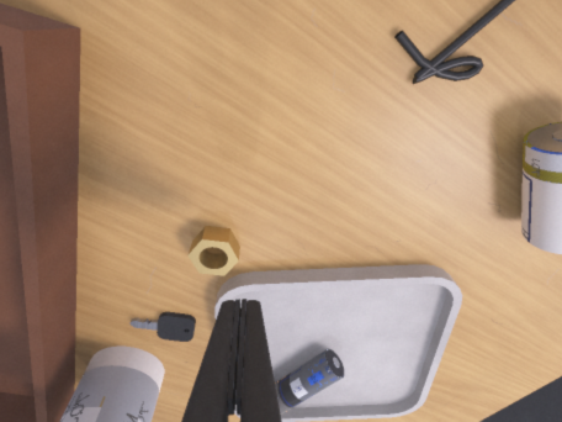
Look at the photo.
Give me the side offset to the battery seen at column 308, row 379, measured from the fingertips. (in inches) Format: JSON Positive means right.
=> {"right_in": 1.7}
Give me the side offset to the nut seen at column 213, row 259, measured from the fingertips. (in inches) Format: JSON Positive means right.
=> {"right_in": -0.8}
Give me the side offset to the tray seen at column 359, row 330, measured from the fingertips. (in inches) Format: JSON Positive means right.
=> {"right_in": 3.2}
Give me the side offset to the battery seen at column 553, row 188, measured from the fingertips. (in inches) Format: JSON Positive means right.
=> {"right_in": 5.8}
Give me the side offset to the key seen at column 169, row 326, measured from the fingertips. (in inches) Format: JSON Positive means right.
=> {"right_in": -2.3}
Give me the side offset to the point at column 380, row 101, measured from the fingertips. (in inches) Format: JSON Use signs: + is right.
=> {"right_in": 2.7}
